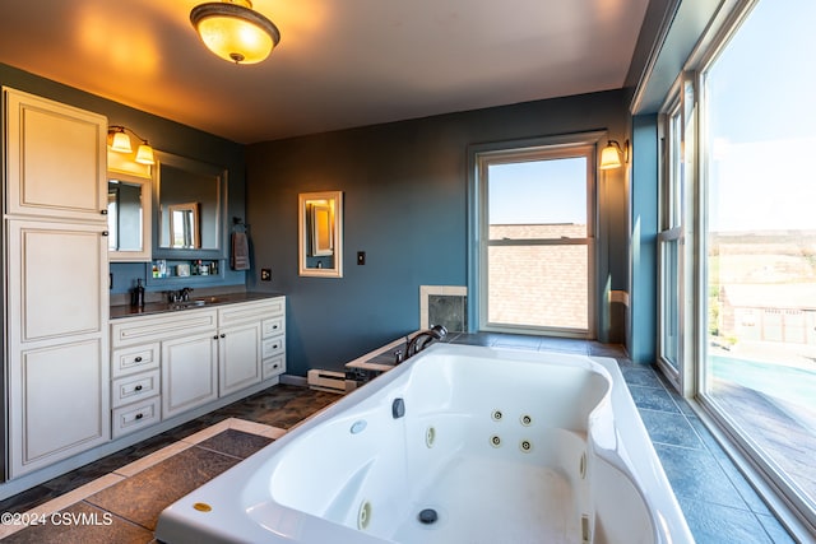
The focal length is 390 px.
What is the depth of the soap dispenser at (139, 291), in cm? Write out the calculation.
Edge pixels: (138, 278), (138, 308)
Real span ≈ 22.5 cm
Span in pixels = 308 − 278 = 30 px
Distance = focal length × real span / span in pixels = 390 × 22.5 / 30 = 292.5 cm
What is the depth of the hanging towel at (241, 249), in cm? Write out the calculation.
Edge pixels: (240, 231), (241, 270)
Real span ≈ 37.3 cm
Span in pixels = √((241 − 240)² + (270 − 231)²) = 39 px
Distance = focal length × real span / span in pixels = 390 × 37.3 / 39 = 373.0 cm
